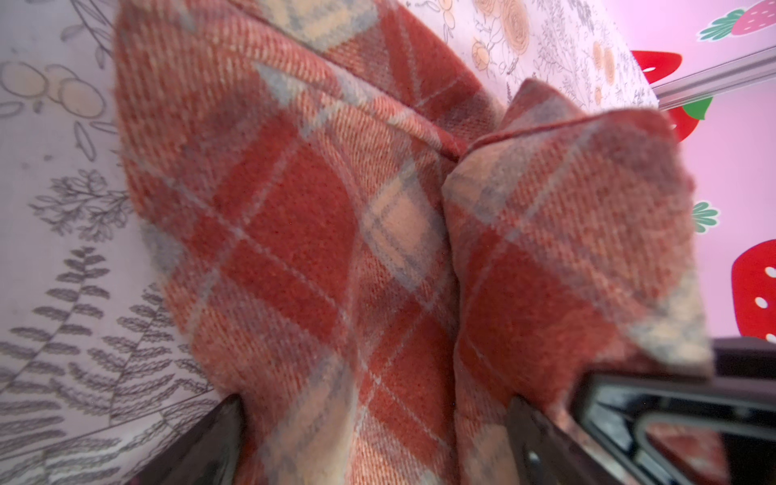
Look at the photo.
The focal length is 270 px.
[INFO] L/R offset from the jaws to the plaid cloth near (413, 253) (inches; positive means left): -0.8
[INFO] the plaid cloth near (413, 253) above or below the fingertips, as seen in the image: above
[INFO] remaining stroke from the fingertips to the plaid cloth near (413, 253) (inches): 2.3
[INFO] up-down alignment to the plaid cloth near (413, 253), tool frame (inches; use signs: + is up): 1.1
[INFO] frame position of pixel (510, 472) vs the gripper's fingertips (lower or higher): lower
